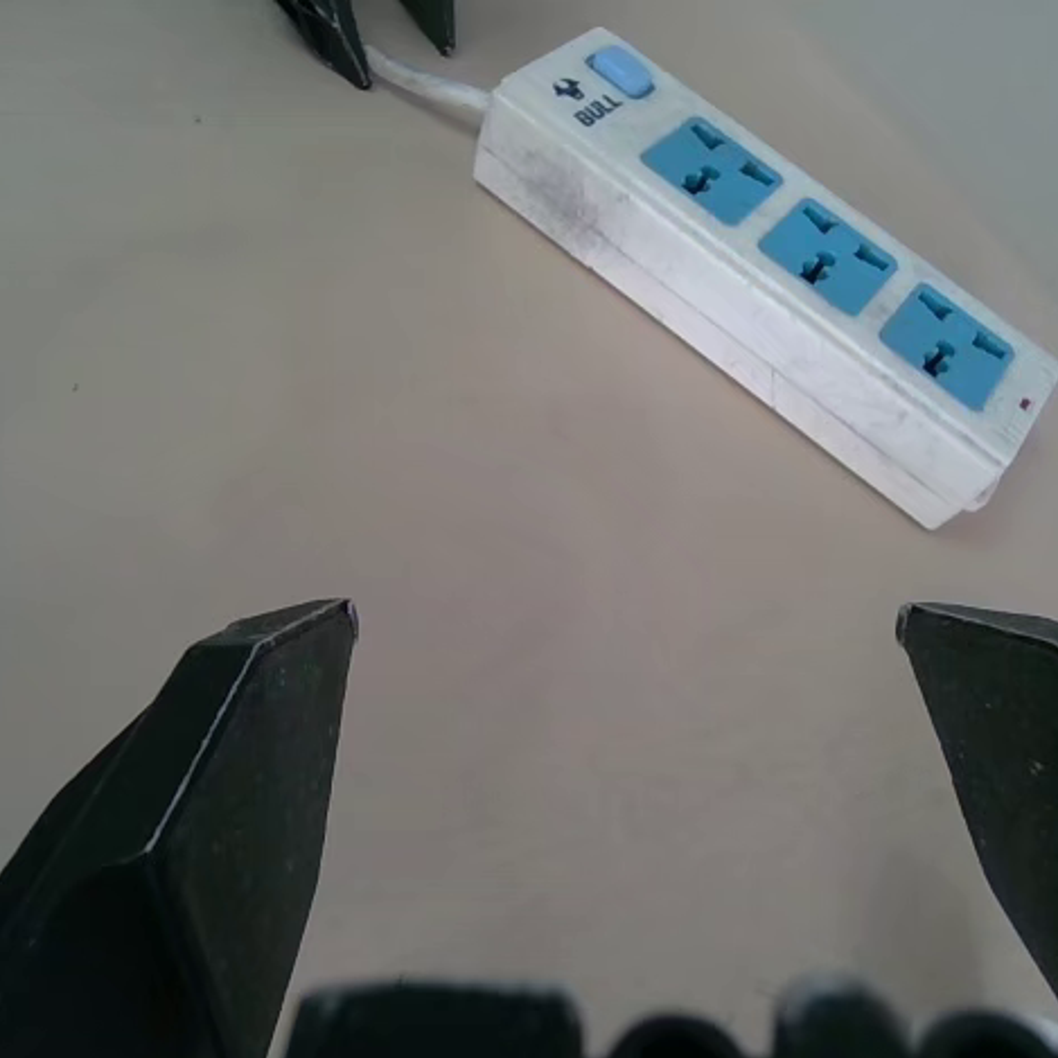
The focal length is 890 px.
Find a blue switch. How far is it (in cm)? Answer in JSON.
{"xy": [619, 66], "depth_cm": 28.2}
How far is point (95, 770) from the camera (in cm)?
6.4
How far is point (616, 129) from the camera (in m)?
0.271
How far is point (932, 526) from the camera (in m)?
0.277
